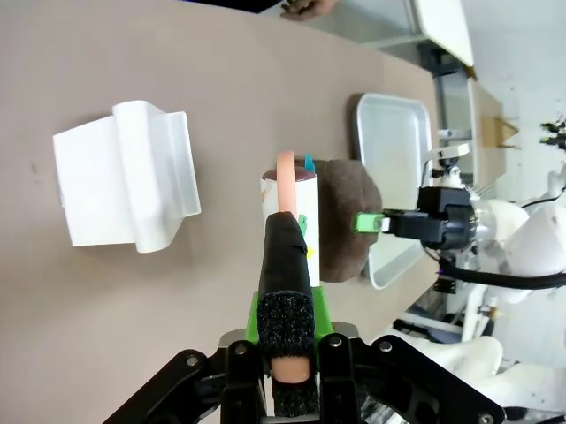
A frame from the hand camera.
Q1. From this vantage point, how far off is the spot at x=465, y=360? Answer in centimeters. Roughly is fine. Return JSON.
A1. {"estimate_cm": 73}

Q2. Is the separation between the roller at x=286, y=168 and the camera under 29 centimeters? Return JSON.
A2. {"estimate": true}

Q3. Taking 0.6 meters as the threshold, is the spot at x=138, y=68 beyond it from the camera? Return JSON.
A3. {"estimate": false}

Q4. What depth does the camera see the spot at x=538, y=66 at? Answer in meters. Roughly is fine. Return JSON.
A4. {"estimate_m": 2.30}

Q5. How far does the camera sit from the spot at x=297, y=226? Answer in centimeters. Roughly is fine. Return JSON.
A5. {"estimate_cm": 17}

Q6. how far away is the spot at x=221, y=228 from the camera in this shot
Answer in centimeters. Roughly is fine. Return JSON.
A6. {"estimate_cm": 37}

